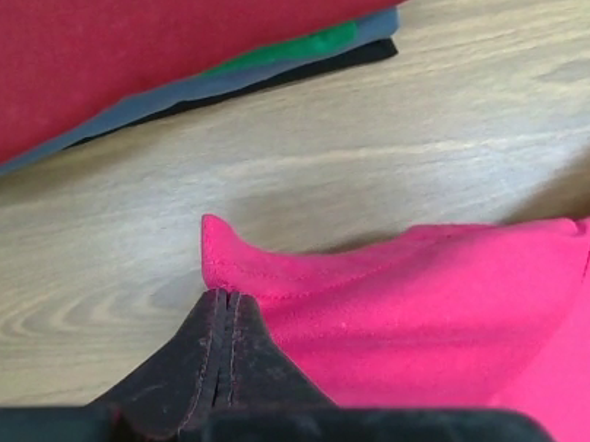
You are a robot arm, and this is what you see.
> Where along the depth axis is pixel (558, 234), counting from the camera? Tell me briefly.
0.270 m or so.
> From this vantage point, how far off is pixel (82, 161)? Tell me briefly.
Estimated at 0.286 m.
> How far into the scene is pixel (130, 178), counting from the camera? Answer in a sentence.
It's roughly 0.288 m from the lens.
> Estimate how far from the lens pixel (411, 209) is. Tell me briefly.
Looks like 0.299 m.
